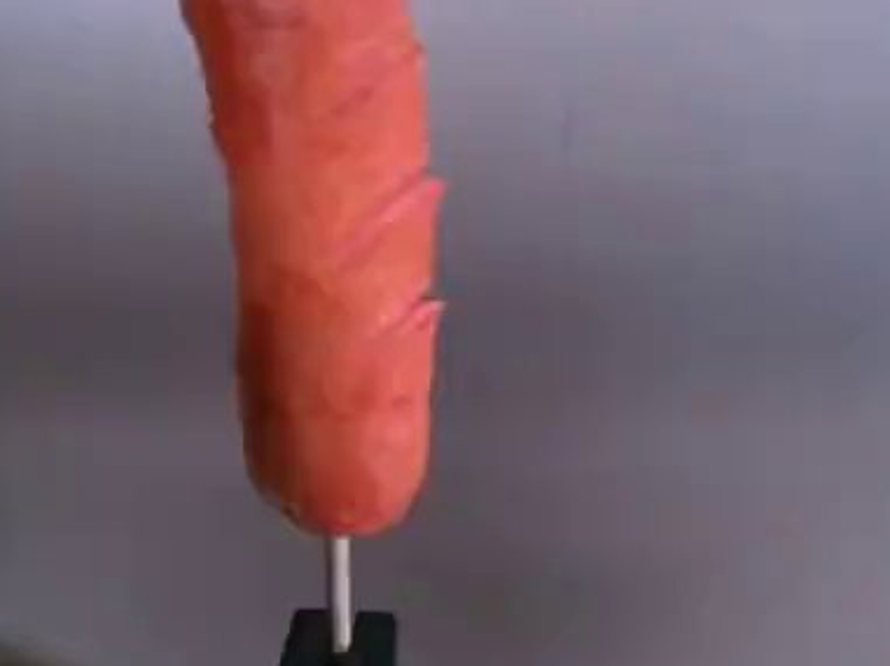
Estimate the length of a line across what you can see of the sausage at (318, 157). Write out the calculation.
Physical size ≈ 2.5 cm
Edges: (228, 170), (429, 142)
Apparent size = √((429 - 228)² + (170 - 142)²) = 203 px
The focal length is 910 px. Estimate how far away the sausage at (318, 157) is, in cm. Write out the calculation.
Depth = focal length · physical size / apparent size = 910 · 2.5 / 203 = 11.2 cm
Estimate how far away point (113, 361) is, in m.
0.300
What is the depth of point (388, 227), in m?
0.112
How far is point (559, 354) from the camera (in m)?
0.315
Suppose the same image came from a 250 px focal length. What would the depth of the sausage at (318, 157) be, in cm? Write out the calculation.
Depth = focal length · physical size / apparent size = 250 · 2.5 / 203 = 3.1 cm
